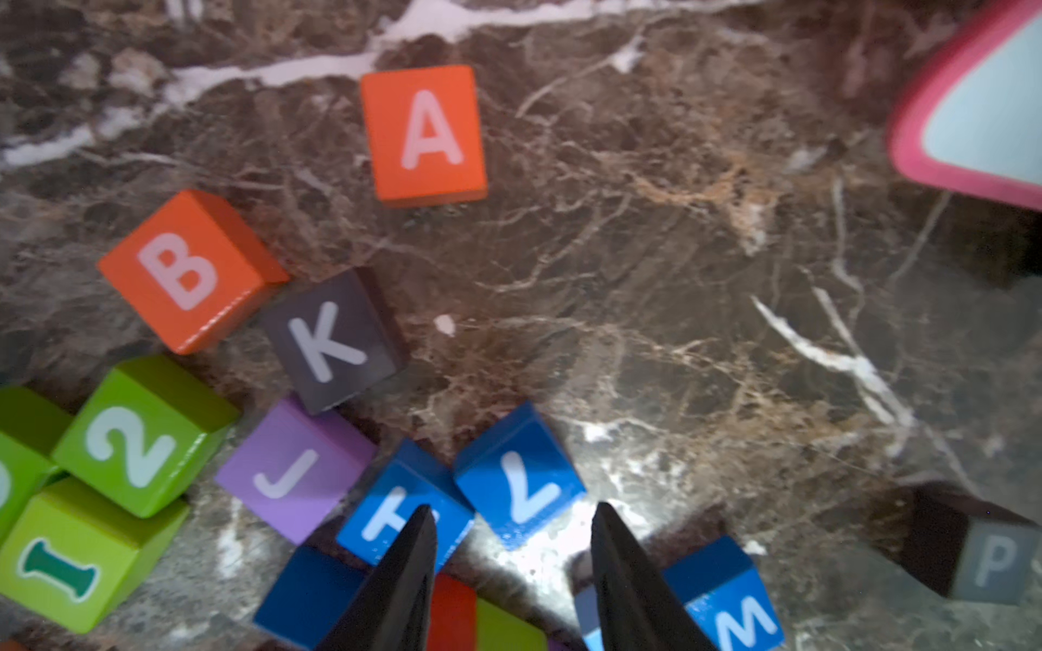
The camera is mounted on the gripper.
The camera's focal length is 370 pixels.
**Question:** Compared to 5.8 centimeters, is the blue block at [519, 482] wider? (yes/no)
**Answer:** No.

